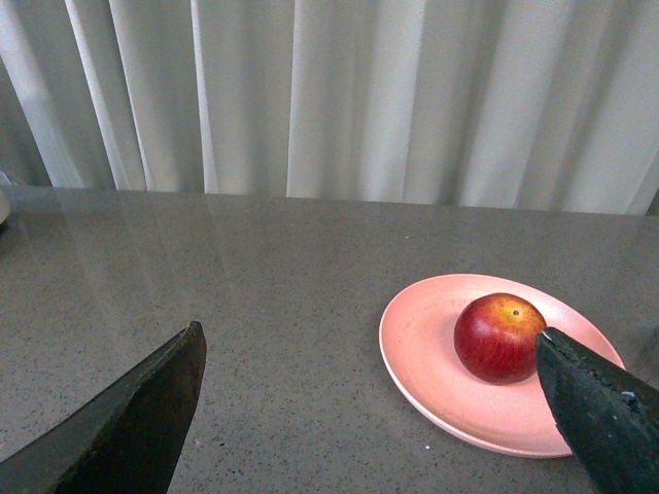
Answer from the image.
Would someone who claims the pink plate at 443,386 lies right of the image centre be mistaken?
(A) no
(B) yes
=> (A) no
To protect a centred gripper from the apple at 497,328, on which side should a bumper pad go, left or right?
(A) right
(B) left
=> (A) right
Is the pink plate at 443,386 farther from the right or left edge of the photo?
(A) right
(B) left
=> (B) left
